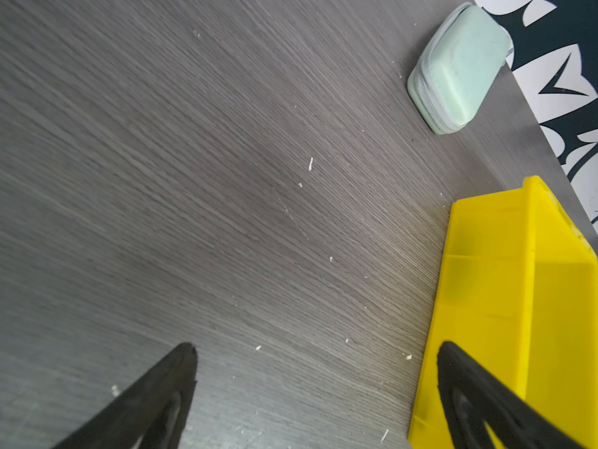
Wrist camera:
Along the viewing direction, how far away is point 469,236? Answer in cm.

23.5cm

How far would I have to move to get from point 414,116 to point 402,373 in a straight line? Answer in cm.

22.6cm

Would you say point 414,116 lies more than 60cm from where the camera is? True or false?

False

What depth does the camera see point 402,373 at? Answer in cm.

21.0cm

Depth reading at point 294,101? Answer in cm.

18.2cm

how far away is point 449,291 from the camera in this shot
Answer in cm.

22.8cm

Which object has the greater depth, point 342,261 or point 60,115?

Point 342,261

